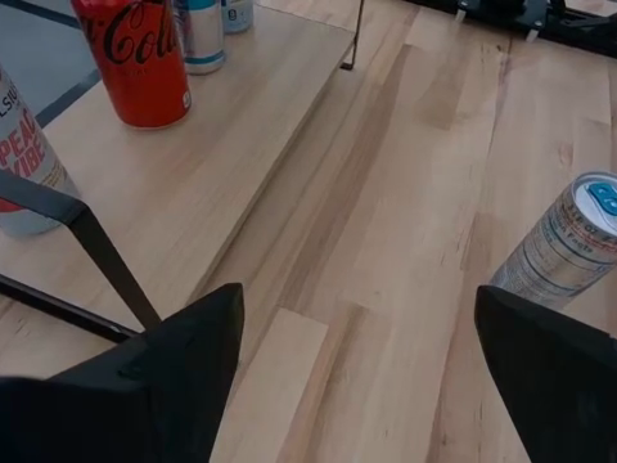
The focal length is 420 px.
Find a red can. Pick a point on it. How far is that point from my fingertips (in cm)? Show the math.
Where the fingertips would meet: at (371, 308), depth ≈ 11.0 cm
Red can: at (127, 26), depth ≈ 29.0 cm
Forward = object depth − fingertip depth = 29.0 − 11.0 = 18.0 cm
Right of the fingertips ≈ -15.4 cm
Down from the fingertips ≈ -16.7 cm
Distance = √(forward² + right² + down²) = √(18.0² + (-15.4)² + (-16.7)²) = 29.0 cm
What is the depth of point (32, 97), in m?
1.887
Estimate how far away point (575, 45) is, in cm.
61.3
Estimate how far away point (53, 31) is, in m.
2.192
